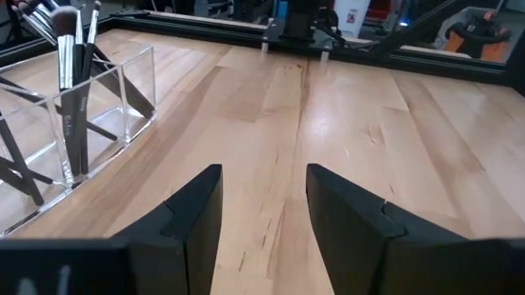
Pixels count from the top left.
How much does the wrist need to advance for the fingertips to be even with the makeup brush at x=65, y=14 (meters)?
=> Approximately 0.17 meters
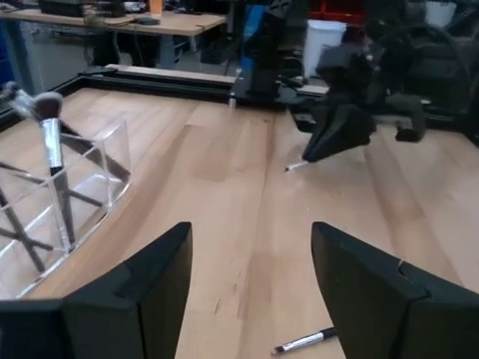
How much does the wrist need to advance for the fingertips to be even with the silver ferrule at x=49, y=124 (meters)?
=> Approximately 0.19 meters
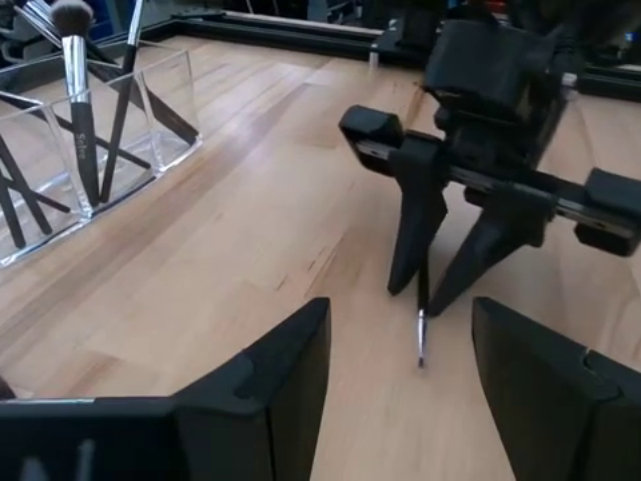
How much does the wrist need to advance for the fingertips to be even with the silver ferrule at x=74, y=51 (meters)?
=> Approximately 0.21 meters
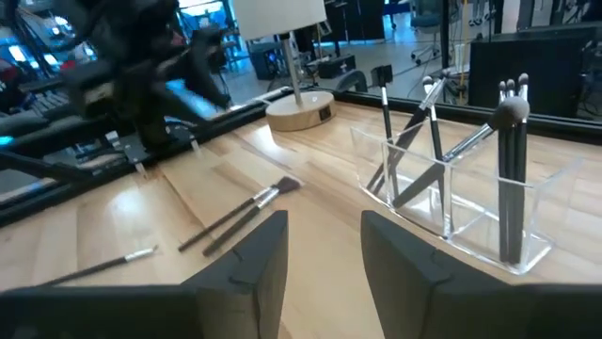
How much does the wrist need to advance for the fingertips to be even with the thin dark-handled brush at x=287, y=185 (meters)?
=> Approximately 0.27 meters
